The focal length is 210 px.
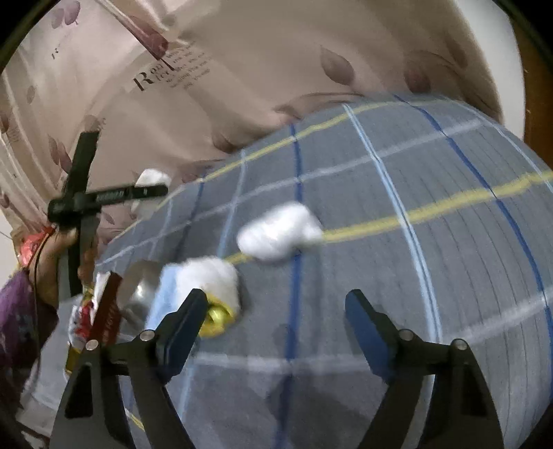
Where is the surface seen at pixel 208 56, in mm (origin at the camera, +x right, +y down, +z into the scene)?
(-116, -308, 258)

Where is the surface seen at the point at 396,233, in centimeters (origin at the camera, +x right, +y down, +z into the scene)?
(10.0, 0.0, 15.7)

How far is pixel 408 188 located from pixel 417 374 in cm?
17.8

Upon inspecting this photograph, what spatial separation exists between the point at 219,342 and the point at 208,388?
4.5 centimetres

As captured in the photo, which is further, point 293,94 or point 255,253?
point 293,94

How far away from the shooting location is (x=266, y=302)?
17.7 centimetres

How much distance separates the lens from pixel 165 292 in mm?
202

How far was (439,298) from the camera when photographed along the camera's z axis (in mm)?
108

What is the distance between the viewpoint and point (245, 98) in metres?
0.33

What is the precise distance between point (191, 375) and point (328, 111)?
16.53 inches

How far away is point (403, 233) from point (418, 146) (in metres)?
0.13

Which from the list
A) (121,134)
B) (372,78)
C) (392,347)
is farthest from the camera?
(121,134)

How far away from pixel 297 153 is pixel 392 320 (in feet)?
0.87

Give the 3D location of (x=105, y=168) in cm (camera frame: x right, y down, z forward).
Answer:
(-48.5, -18.8, 44.4)

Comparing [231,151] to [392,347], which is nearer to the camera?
[392,347]

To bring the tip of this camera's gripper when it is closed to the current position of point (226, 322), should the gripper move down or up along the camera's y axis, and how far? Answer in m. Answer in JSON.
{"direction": "down", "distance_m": 0.040}

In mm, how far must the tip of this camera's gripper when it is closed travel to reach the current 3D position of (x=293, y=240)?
62

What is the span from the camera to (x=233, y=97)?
32.7cm

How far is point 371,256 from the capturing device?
157 mm

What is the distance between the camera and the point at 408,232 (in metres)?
0.15

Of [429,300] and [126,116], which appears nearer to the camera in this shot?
[429,300]

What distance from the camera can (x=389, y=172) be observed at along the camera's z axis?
199 mm

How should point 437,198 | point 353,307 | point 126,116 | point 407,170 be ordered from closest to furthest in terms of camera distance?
point 353,307, point 437,198, point 407,170, point 126,116

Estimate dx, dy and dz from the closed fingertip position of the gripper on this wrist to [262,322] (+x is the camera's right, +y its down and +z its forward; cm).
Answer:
(-1.2, 3.6, 3.6)

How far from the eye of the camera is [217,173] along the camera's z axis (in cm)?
40.1

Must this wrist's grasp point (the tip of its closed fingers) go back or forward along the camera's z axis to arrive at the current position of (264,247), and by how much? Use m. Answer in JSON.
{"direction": "forward", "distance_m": 0.053}

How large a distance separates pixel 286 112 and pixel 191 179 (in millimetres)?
265
